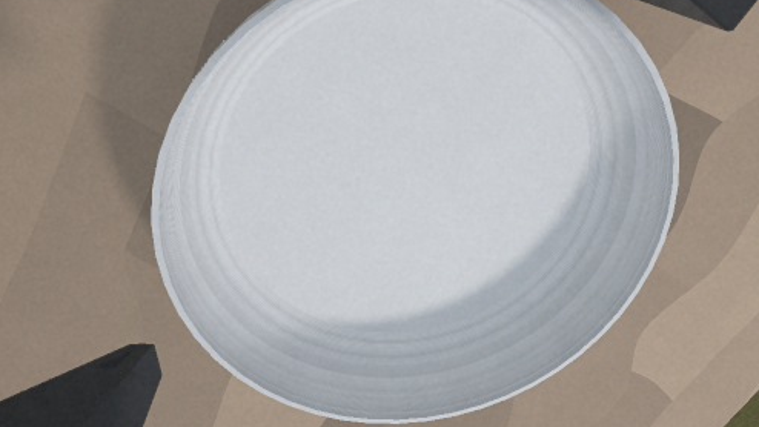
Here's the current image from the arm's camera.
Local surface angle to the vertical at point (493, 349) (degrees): 24
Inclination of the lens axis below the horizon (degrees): 60
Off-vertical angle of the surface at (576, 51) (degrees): 37
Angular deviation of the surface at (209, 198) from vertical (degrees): 41
